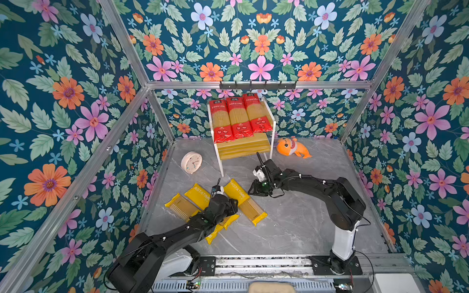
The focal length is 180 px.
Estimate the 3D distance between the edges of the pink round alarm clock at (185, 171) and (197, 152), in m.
0.13
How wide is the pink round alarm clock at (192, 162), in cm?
13.8
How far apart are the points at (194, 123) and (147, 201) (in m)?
0.54
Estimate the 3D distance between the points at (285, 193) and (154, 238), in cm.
67.4
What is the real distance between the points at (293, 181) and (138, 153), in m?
0.79
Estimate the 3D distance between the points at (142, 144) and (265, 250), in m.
0.83
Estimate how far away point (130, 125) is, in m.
0.86
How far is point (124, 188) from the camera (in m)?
0.83
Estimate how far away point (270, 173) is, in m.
0.75
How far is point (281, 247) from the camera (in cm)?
81.0
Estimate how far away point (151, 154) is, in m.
1.06
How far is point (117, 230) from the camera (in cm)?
78.5
